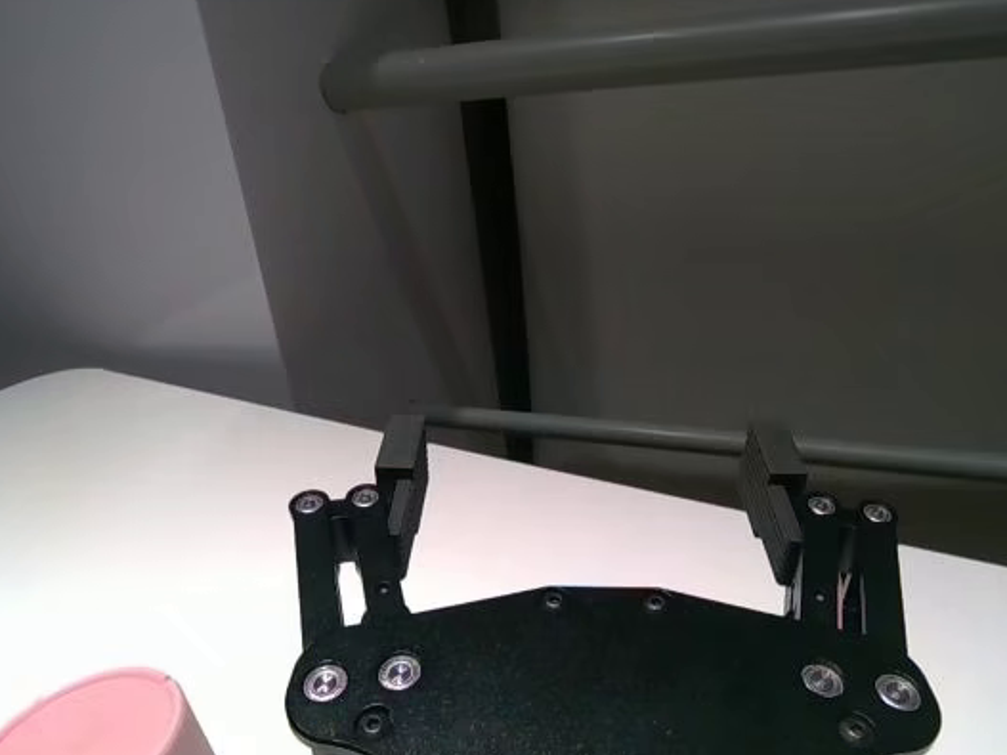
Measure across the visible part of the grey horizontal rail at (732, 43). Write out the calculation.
True size ≈ 4.0 cm
Endpoints: (730, 19), (735, 76)
Apparent size = √((735 − 730)² + (76 − 19)²) = 57 px
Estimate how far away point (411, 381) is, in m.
0.842
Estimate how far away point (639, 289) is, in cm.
87.9
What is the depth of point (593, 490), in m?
0.423
